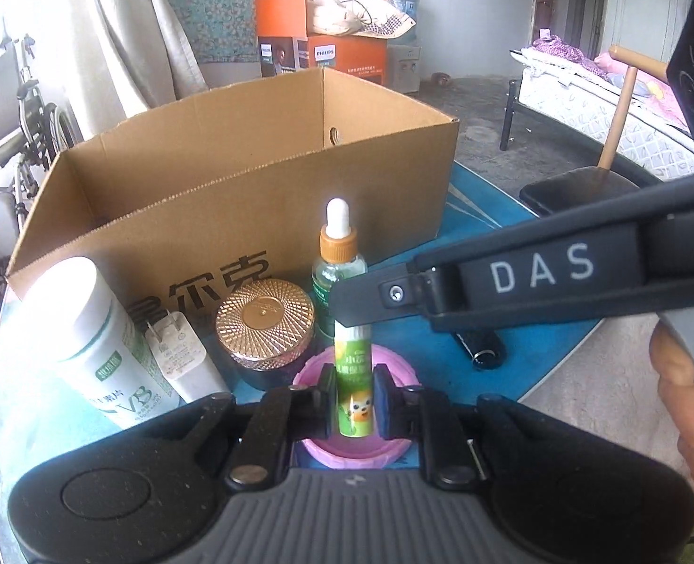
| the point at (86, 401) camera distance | 0.20 metres |
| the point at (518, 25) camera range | 2.50 metres |
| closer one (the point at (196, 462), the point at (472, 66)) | the point at (196, 462) |
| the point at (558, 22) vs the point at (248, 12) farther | the point at (558, 22) |
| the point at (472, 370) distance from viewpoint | 0.22 metres |
